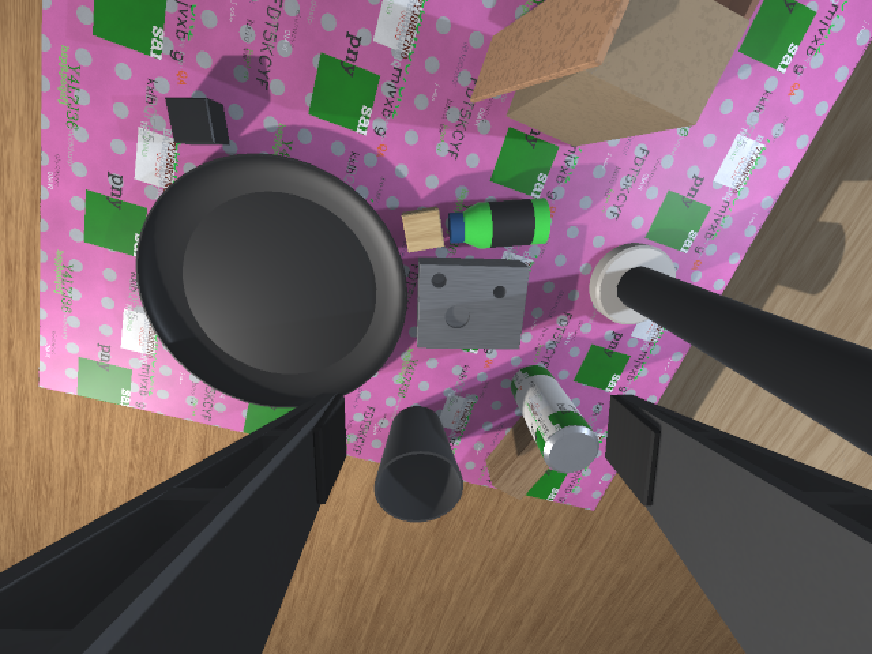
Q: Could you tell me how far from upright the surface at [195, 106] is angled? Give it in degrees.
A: 89°
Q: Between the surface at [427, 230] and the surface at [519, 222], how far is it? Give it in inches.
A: 3.5 inches
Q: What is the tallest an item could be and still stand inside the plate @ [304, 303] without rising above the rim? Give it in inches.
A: 0.8 inches
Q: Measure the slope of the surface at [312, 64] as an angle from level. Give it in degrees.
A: 0°
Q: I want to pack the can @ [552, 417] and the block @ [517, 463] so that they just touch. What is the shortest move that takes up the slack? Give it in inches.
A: 0.5 inches
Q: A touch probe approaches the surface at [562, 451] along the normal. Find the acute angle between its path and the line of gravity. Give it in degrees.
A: 0°
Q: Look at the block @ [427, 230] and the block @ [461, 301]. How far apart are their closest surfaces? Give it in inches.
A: 0.5 inches
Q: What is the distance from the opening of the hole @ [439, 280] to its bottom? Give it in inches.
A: 0.8 inches
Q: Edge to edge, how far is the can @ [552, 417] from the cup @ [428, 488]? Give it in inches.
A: 3.2 inches
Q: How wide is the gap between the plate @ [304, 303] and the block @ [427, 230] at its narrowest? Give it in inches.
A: 0.4 inches
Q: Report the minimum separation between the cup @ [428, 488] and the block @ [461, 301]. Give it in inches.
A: 3.5 inches
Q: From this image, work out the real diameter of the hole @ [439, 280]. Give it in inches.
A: 0.6 inches
